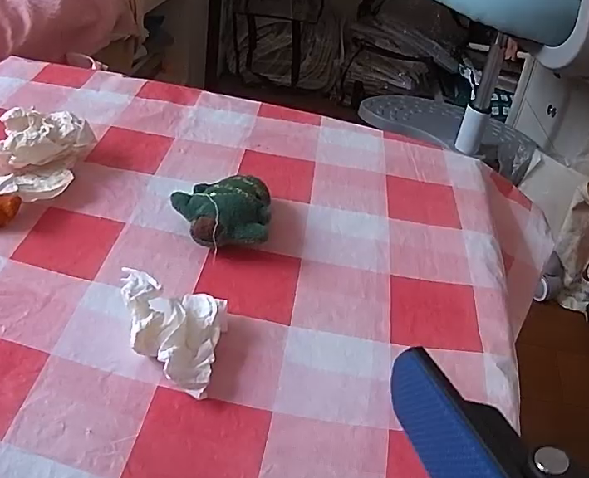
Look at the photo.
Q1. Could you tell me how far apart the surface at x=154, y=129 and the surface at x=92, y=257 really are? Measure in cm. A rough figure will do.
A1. 15 centimeters.

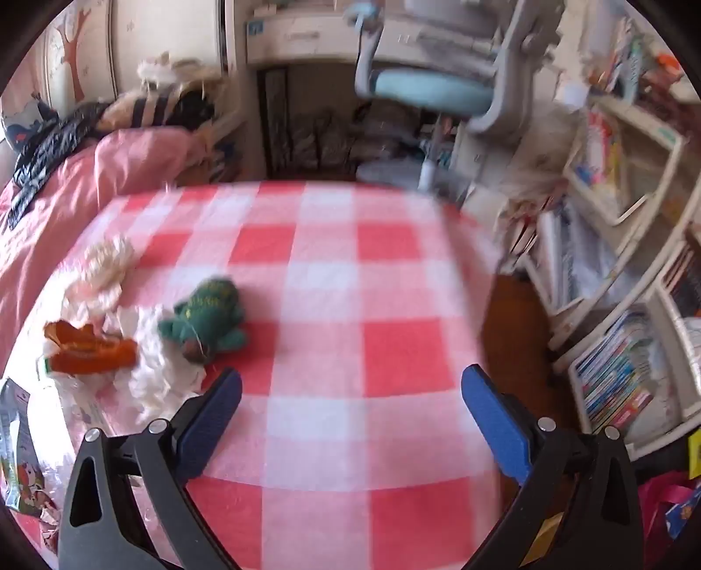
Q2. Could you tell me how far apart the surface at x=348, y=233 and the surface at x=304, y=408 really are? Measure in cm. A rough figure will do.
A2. 16 centimeters.

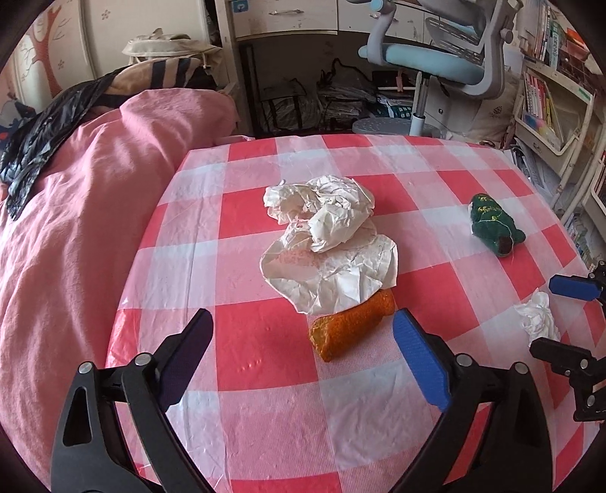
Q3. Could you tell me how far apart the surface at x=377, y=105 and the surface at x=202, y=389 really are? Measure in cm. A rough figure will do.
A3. 147 centimeters.

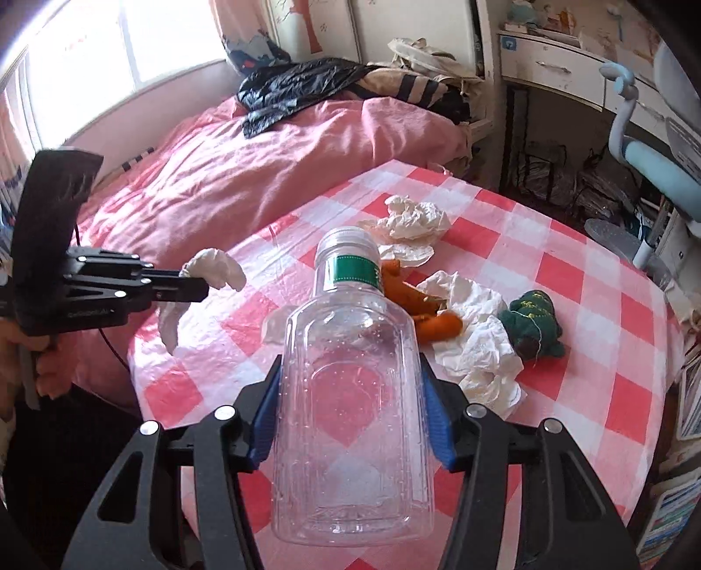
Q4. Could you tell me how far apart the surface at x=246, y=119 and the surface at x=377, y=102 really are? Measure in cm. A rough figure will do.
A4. 33 centimeters.

